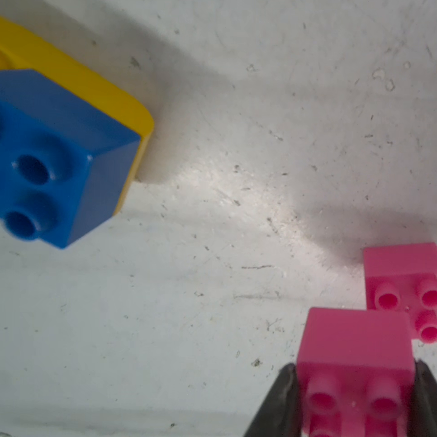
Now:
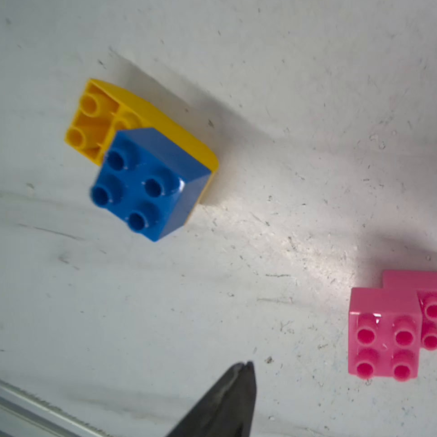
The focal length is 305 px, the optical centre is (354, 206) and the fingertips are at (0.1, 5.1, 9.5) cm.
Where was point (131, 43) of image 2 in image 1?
out of view
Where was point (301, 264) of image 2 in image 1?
[286, 251]
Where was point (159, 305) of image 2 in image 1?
[106, 313]
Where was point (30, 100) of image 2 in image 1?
out of view
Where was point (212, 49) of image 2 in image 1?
out of view
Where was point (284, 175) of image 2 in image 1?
[254, 135]
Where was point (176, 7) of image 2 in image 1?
out of view
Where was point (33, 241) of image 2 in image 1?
out of view
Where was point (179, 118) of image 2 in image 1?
[83, 55]
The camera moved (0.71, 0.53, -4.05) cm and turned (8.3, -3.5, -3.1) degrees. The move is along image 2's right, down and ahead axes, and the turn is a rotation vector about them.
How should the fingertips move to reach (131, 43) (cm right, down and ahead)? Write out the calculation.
Same point in image 1: out of view, so can't triangulate
Depth ≈ 14.4 cm
Right of the camera ≈ -10.5 cm
Down from the camera ≈ -7.2 cm
From the fingertips = (right, down, depth) - fingertips = (-10.5, -7.2, 14.4) - (0.1, 5.1, 9.5) = (-10.6, -12.3, 4.9) cm
Would the fingertips close on that exact spot? no
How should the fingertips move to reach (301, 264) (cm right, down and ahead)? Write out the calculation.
Same point in image 1: (286, 251)
Lens distortion: small
Without the rotation = (286, 251) rotated by (-8.3, 3.5, 3.1) degrees = (300, 293)
Shift in y = 293 - 264 = 29 px
Pixels from centre = 293 - 206 = 87 px
Depth = (focal length * move down - pixels from centre * move ahead) / shift = (305 * 0.53 - 87 * (-4.05)) / 29 = (161.65 - (-352.35)) / 29 = 514 / 29 = 17.7 cm
Right of the camera ≈ -3.1 cm
Down from the camera ≈ 3.1 cm
From the fingertips = (right, down, depth) - fingertips = (-3.1, 3.1, 17.7) - (0.1, 5.1, 9.5) = (-3.2, -2.0, 8.2) cm
Would the fingertips close on that exact spot? no
